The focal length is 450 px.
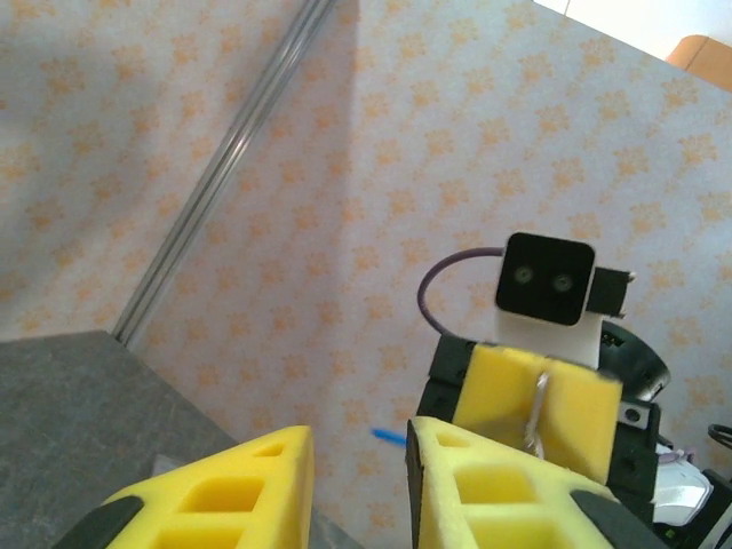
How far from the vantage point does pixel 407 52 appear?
819mm

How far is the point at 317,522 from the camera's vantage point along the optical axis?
29.50 inches

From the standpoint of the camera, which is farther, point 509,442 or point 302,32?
point 302,32

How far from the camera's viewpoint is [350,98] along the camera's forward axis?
0.84 m

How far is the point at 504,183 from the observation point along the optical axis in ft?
2.54

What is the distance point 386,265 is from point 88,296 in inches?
21.31

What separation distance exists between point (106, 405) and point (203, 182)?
43.7cm

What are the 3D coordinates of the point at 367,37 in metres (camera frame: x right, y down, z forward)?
(0.014, -0.447, 0.838)

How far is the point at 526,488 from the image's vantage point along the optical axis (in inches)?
2.59

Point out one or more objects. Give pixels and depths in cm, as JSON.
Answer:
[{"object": "keys", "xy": [536, 400], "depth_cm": 13.0}]

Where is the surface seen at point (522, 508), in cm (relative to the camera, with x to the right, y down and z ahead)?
(2.1, 3.1, 5.9)

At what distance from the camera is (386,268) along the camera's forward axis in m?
0.82

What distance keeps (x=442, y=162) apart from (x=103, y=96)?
1.755 feet

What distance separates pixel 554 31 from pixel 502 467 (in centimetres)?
87.3

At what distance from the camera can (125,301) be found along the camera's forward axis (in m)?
0.90

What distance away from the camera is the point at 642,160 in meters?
0.72

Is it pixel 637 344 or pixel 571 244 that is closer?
pixel 571 244

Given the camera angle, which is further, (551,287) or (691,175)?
(691,175)
